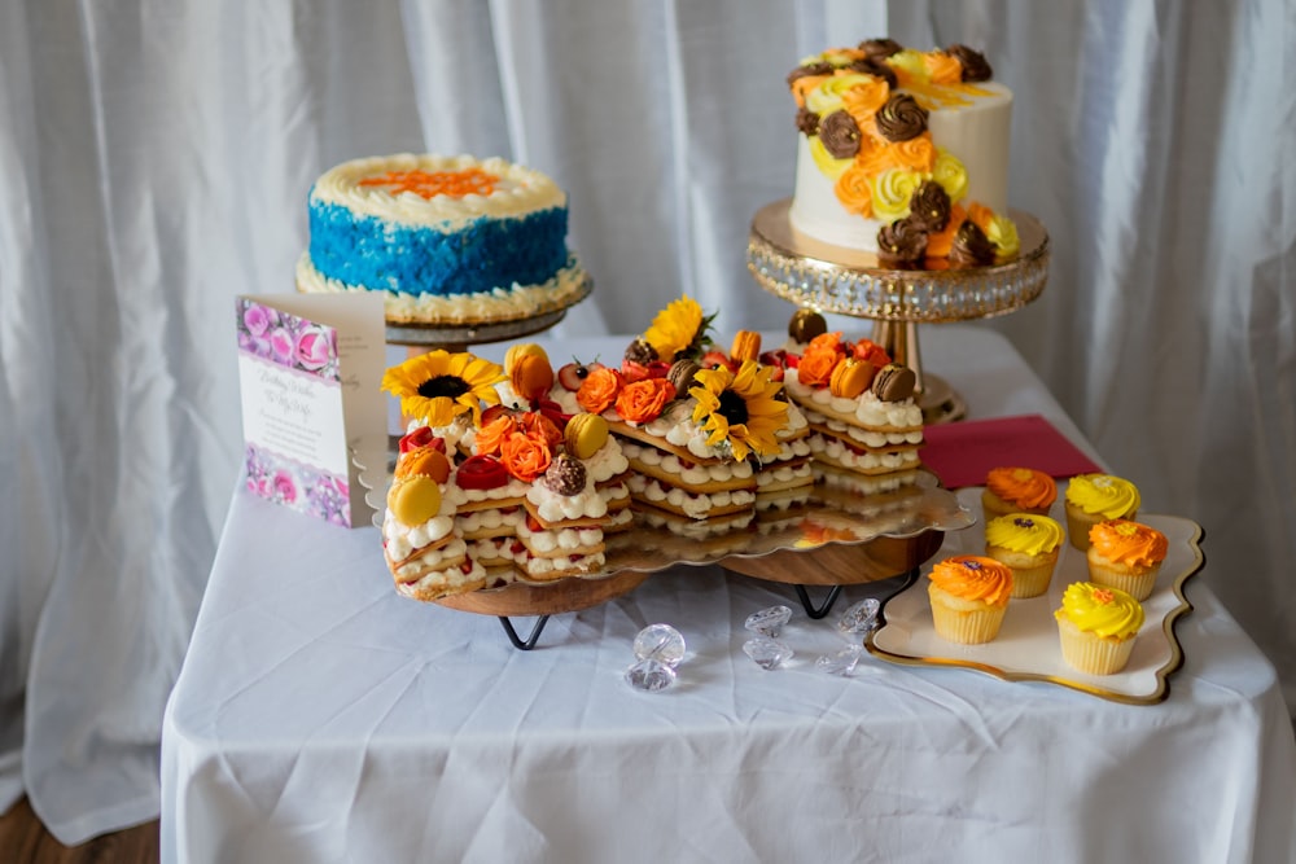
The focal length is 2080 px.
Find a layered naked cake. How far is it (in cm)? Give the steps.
Location: (639, 450)
Edges: (390, 488), (919, 411)
Size in pixels = √((919 - 390)² + (488 - 411)²) = 535 px
Physical size ≈ 39.1 cm
Distance from the camera = focal length · physical size / size in pixels = 2080 · 39.1 / 535 = 152.0 cm
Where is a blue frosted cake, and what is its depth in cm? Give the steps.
Location: (442, 238)
Edges: (310, 223), (574, 257)
Size in pixels = √((574 - 310)² + (257 - 223)²) = 266 px
Physical size ≈ 22.7 cm
Distance from the camera = focal length · physical size / size in pixels = 2080 · 22.7 / 266 = 177.5 cm
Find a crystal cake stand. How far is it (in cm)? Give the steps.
Location: (894, 289)
Edges: (747, 263), (1032, 299)
Size in pixels = √((1032 - 747)² + (299 - 263)²) = 287 px
Physical size ≈ 24.6 cm
Distance from the camera = focal length · physical size / size in pixels = 2080 · 24.6 / 287 = 178.3 cm
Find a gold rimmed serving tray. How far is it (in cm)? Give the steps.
Location: (1041, 627)
Edges: (870, 635), (1191, 606)
Size in pixels = √((1191 - 870)² + (635 - 606)²) = 322 px
Physical size ≈ 23.2 cm
Distance from the camera = focal length · physical size / size in pixels = 2080 · 23.2 / 322 = 149.9 cm
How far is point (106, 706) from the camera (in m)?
2.291
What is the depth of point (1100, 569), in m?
1.536
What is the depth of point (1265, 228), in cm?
220.7
